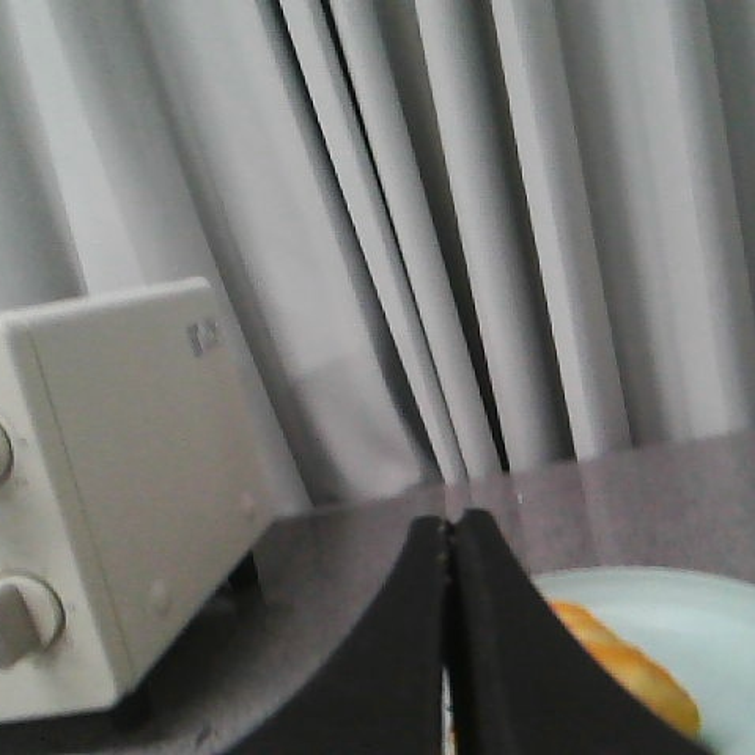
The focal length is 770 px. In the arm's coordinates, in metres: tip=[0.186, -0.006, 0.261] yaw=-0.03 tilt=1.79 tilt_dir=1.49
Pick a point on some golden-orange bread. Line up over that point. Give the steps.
Golden-orange bread: at (631, 669)
Spot straight below the gripper: below the image
Offset right in the image ≈ 0.032 m
Offset up in the image ≈ 0.128 m
Image right, in the arm's axes = (cos(yaw), sin(yaw)) = (cos(-0.03), sin(-0.03)) = (1.000, -0.030)
Image up, in the arm's axes = (-sin(yaw), cos(yaw)) = (0.030, 1.000)
Move = offset right × image right + offset up × image up = 0.032 × (1.000, -0.030) + 0.128 × (0.030, 1.000) = (0.036, 0.127) m
New position = tip + move = (0.186, -0.006) + (0.036, 0.127) = (0.222, 0.121) m
Length of the move = √(0.036² + 0.127²) = 0.132 m
Already lined up (within 0.02 m)? 0.132 ≥ 0.02, so no
